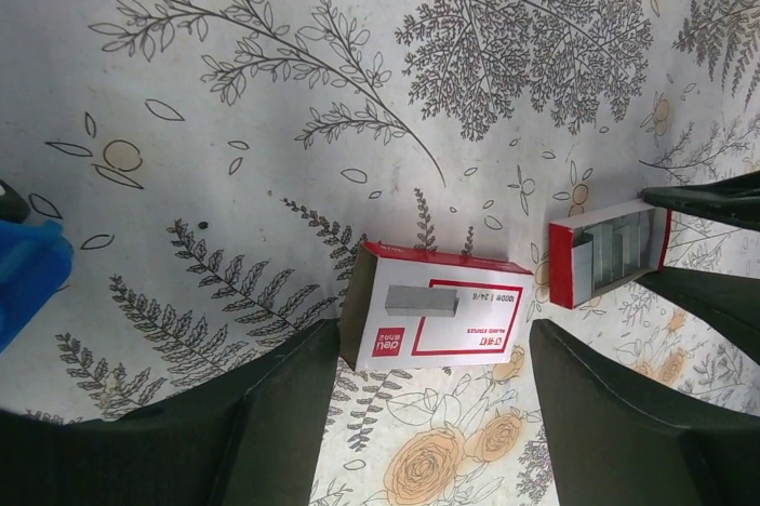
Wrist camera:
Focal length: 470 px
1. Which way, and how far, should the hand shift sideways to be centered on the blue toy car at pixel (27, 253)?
7.5 centimetres to the left
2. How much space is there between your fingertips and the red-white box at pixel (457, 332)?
About 1.5 centimetres
